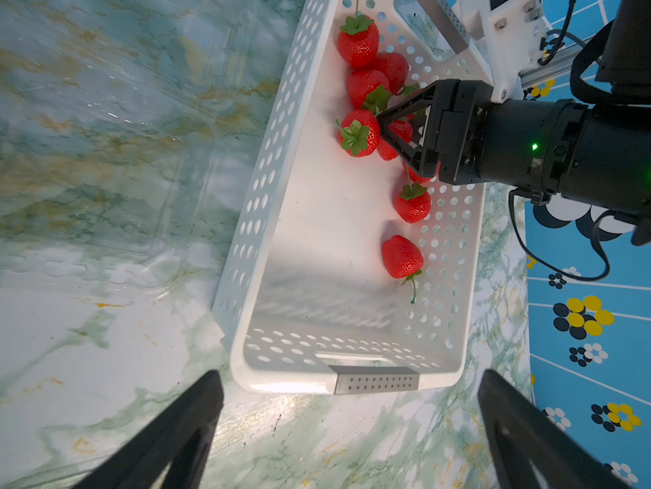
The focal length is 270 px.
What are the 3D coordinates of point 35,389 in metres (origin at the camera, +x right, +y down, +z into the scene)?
(-0.148, 0.069, 0.156)

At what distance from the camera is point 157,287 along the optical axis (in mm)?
183

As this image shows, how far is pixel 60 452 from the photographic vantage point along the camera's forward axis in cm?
16.2

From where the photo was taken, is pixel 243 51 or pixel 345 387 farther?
pixel 243 51

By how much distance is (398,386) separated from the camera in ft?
0.63

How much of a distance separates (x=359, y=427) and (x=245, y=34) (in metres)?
0.35

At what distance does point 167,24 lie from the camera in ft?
0.59

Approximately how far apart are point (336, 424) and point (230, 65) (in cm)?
30.1

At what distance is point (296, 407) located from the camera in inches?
9.56

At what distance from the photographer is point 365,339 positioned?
0.864 ft

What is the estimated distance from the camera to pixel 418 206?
28.0 centimetres

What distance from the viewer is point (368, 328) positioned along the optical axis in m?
0.29

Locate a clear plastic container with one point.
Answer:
[111,271]

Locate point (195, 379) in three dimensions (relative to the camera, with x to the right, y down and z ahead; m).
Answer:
(-0.087, 0.085, 0.197)

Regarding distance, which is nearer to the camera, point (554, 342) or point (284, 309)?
point (284, 309)

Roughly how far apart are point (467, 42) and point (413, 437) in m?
0.41

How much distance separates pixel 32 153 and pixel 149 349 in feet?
0.38

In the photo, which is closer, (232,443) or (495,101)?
(495,101)
